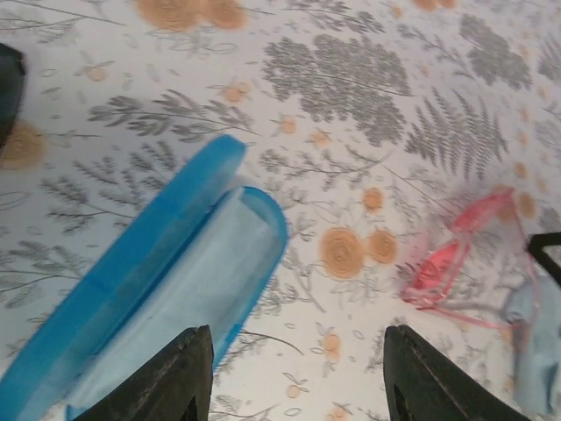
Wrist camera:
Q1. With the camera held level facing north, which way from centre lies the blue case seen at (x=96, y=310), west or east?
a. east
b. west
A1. b. west

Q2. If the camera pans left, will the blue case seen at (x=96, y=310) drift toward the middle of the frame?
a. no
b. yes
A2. b. yes

